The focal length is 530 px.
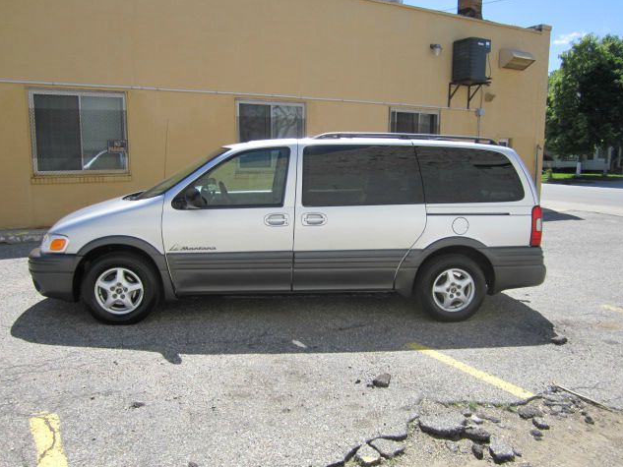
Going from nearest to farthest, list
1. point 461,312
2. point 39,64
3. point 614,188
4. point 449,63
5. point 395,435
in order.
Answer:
point 395,435, point 461,312, point 39,64, point 449,63, point 614,188

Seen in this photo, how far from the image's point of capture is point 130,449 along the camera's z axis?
305 centimetres

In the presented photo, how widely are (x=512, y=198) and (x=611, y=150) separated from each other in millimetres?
50533

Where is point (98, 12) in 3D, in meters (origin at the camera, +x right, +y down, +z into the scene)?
(-3.89, -4.05, 9.74)

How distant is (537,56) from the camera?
15.5 meters

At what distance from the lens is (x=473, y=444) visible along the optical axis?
10.3ft

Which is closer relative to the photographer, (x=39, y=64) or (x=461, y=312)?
(x=461, y=312)

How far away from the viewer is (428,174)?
5.27 metres

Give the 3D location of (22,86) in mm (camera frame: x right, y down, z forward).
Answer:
(-5074, -2589, 9338)

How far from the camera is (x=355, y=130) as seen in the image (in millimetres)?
12598

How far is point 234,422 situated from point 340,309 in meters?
2.45

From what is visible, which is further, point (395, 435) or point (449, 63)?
point (449, 63)

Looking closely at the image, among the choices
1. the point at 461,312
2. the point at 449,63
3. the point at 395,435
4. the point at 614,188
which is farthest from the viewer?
the point at 614,188

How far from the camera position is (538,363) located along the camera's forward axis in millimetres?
4363

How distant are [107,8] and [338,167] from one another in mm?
7040

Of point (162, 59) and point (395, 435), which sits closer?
point (395, 435)

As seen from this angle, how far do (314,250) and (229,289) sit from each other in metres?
0.89

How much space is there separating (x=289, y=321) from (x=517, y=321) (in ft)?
7.62

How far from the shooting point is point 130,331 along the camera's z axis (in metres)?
4.88

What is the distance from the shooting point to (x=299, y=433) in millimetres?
3249

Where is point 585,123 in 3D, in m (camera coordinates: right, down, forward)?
(18.87, -7.60, 36.69)

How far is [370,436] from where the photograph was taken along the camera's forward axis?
3225mm

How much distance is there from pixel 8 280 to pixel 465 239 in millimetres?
5508
